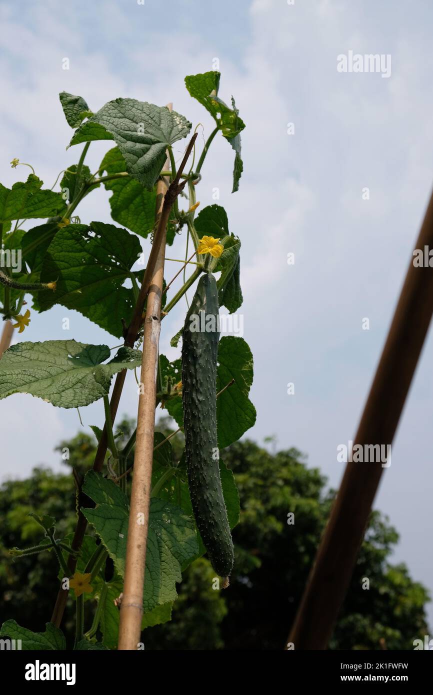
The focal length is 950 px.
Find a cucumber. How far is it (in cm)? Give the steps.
Position in the image: (205, 423)
Endpoints: (201, 277), (226, 584)
Span in pixels = √((226 - 201)² + (584 - 277)²) = 308 px
Actual span ≈ 31.6 cm
Distance = focal length × actual span / span in pixels = 950 × 31.6 / 308 = 97.5 cm
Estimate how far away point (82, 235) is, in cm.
117.6
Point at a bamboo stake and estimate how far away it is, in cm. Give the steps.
Position in the image: (142, 451)
Endpoints: (130, 647), (167, 163)
Span in pixels = √((167 - 130)² + (647 - 163)²) = 485 px
Actual span ≈ 43.2 cm
Distance = focal length × actual span / span in pixels = 950 × 43.2 / 485 = 84.6 cm
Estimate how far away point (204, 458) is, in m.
0.961
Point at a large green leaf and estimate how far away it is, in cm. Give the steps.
Position in the image: (159, 538)
Endpoints: (85, 477), (180, 579)
Span in pixels = √((180 - 85)² + (579 - 477)²) = 139 px
Actual span ≈ 14.6 cm
Distance = focal length × actual span / span in pixels = 950 × 14.6 / 139 = 99.8 cm
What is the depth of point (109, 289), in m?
1.242
